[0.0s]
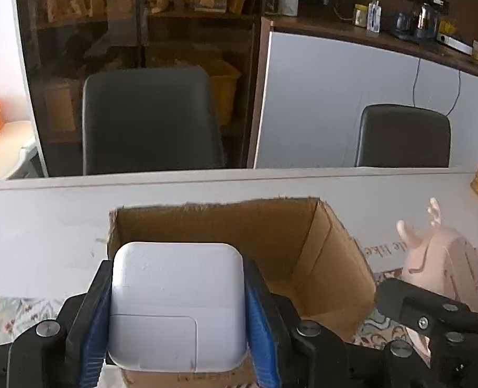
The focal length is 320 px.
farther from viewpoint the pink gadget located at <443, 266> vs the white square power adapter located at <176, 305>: The pink gadget.
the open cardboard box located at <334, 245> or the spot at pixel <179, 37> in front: The open cardboard box located at <334, 245>.
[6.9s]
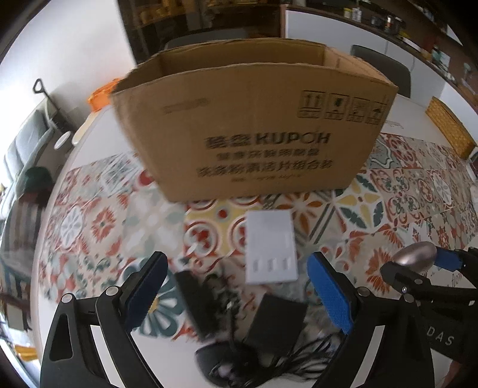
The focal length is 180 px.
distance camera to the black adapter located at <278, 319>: 12.5 cm.
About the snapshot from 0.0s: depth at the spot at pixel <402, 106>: 76.1 cm.
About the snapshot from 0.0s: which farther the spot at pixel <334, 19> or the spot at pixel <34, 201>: The spot at pixel <334, 19>.
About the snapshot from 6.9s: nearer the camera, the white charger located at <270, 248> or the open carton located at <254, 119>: The open carton.
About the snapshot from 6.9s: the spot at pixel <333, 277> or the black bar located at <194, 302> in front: The spot at pixel <333, 277>.
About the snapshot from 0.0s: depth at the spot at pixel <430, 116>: 77.4 cm.
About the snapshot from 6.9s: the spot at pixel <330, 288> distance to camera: 7.5 cm.
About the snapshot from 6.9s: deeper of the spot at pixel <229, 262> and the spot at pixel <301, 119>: The spot at pixel <229, 262>.
